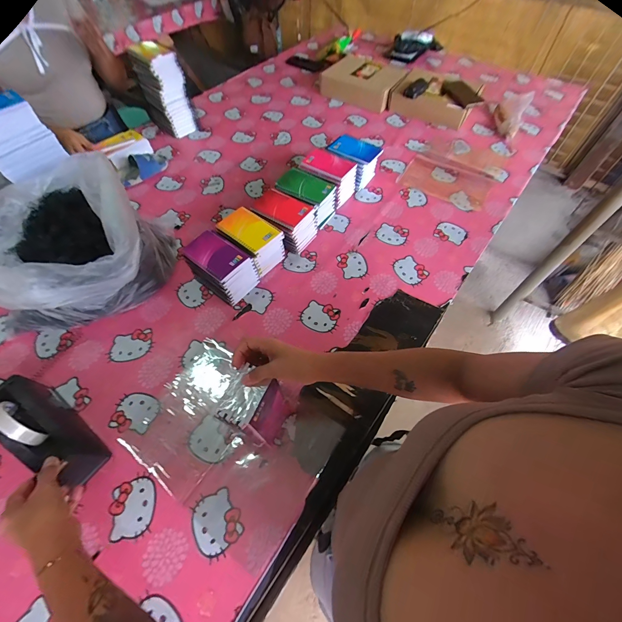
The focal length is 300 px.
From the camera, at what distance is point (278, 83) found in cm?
131.7

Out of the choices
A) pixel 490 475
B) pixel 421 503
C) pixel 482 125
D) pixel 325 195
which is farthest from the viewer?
pixel 482 125

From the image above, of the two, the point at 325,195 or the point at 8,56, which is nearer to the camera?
the point at 325,195

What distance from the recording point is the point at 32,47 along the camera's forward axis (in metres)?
0.869

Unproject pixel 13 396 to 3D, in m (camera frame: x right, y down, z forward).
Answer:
(-0.494, 0.142, 0.502)

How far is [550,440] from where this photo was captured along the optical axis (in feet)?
0.680

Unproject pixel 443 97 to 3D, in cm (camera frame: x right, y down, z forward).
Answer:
(46.6, -74.9, 105.9)

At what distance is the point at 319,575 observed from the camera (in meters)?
0.636

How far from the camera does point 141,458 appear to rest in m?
0.525

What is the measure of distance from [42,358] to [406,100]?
1327 mm

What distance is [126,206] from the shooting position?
0.629 metres

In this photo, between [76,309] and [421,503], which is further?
[76,309]

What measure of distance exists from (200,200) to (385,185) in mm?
562

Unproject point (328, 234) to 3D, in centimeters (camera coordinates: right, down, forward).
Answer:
(4.7, -20.7, 81.8)

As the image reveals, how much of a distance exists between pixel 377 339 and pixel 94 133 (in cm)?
123.2

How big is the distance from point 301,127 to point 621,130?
1711mm

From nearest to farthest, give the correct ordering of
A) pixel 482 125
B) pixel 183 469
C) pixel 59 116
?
pixel 183 469
pixel 59 116
pixel 482 125

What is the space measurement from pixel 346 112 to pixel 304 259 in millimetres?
782

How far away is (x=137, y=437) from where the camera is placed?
0.543 metres

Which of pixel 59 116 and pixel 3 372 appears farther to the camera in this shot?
pixel 59 116

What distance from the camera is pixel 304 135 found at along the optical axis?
1086mm

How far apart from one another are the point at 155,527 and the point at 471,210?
3.362 ft

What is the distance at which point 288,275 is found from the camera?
743 mm
